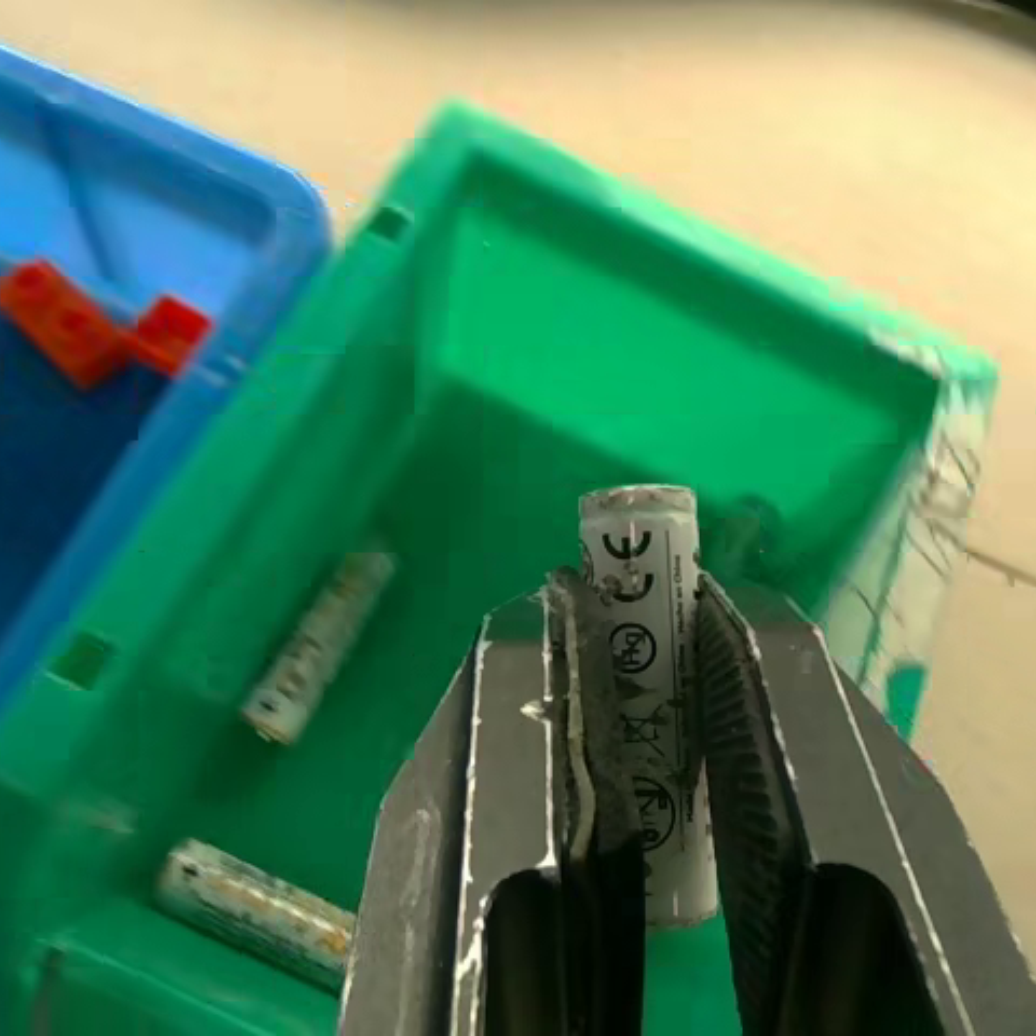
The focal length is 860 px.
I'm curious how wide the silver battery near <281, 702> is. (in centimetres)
Somewhere near 1.2 cm.
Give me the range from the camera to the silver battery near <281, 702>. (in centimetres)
17.9 cm from the camera.
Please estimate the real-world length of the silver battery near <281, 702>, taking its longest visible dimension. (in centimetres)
4.7 cm, roughly.
